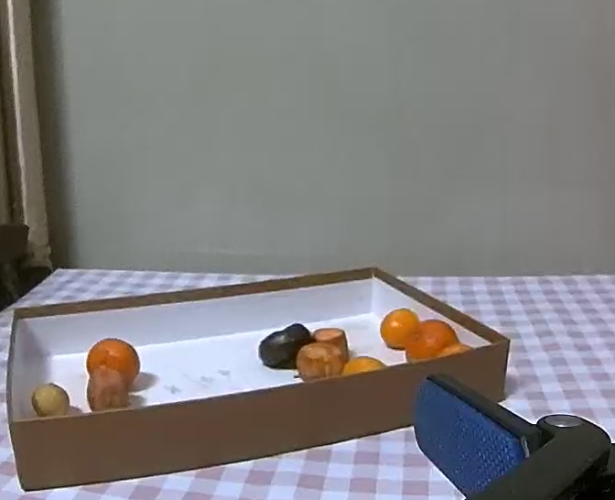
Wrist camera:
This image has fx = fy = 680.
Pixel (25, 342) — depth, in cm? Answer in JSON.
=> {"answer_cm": 51.5}
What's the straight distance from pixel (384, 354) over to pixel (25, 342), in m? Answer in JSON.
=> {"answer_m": 0.291}
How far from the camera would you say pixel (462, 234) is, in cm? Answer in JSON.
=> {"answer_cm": 79.0}
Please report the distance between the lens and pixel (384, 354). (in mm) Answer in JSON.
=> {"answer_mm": 550}
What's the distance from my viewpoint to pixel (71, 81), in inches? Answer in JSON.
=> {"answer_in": 32.1}
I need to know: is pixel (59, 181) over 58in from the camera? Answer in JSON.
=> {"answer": false}
